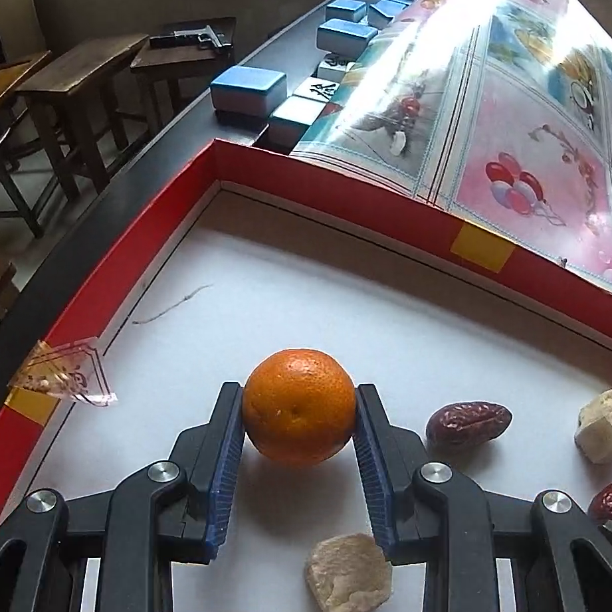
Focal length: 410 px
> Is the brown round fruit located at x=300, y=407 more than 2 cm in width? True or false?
True.
